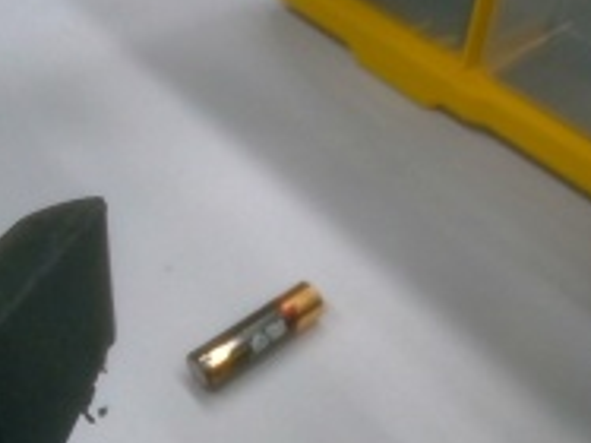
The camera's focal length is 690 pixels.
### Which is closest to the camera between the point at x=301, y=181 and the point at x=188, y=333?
point at x=188, y=333

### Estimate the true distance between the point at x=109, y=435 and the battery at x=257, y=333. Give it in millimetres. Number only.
54

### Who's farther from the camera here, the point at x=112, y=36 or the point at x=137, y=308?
point at x=112, y=36

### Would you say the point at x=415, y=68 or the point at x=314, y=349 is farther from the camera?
point at x=415, y=68

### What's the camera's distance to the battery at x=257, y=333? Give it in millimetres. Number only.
226

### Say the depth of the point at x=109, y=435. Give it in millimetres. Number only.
212

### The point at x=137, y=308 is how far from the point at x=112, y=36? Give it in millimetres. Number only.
180

